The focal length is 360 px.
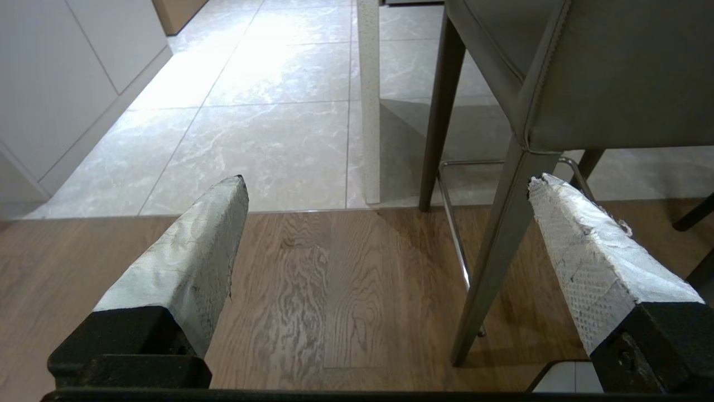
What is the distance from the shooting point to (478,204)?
1.017m

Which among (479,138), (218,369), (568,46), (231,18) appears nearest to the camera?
(568,46)

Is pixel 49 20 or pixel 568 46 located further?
pixel 49 20

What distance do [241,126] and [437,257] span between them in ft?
2.859

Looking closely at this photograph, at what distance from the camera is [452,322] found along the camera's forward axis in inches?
30.81

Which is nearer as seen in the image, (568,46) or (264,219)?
(568,46)

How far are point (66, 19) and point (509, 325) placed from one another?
1607 millimetres

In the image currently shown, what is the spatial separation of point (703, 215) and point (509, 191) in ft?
2.679

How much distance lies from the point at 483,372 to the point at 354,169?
0.673 m

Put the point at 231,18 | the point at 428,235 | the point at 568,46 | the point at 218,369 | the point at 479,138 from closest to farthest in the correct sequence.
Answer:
the point at 568,46
the point at 218,369
the point at 428,235
the point at 479,138
the point at 231,18

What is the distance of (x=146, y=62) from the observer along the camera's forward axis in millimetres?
1580

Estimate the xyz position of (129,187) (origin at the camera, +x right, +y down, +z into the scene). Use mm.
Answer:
(-715, -52, 1114)

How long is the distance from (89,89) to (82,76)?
0.046m

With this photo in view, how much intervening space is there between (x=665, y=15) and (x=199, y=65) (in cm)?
183.6

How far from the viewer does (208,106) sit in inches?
56.83

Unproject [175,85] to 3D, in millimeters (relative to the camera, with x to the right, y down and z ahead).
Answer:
(-807, -523, 1574)

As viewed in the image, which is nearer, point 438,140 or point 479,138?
point 438,140

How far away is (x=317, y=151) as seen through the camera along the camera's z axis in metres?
1.212

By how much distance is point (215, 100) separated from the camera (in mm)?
1471

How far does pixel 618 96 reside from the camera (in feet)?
0.991

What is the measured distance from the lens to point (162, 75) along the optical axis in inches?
64.83

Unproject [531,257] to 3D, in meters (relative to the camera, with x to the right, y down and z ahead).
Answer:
(0.428, 0.131, 0.887)

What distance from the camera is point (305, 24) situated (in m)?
2.045
